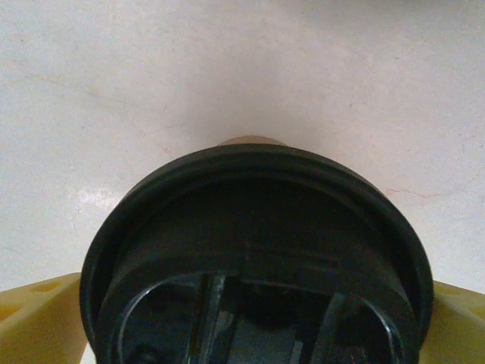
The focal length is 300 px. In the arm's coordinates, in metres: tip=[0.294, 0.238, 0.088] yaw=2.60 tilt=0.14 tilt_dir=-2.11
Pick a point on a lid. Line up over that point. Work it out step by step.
Lid: at (258, 251)
Where the gripper would land: (245, 200)
Error right in the image ≈ 0.002 m
Error up in the image ≈ 0.034 m (as if seen from straight overhead; perspective puts the point's pixel below the landing spot)
Image right, in the arm's axes = (cos(yaw), sin(yaw)) = (cos(2.60), sin(2.60)) = (-0.857, 0.516)
Image up, in the arm's axes = (-sin(yaw), cos(yaw)) = (-0.516, -0.857)
Move = error right × image right + error up × image up = 0.002 × (-0.857, 0.516) + 0.034 × (-0.516, -0.857) = (-0.019, -0.028) m
New position = tip + move = (0.294, 0.238) + (-0.019, -0.028) = (0.275, 0.210) m
Distance to move = √((-0.019)² + (-0.028)²) = 0.034 m
Already lined up (within 0.02 m)? 0.034 ≥ 0.02, so no
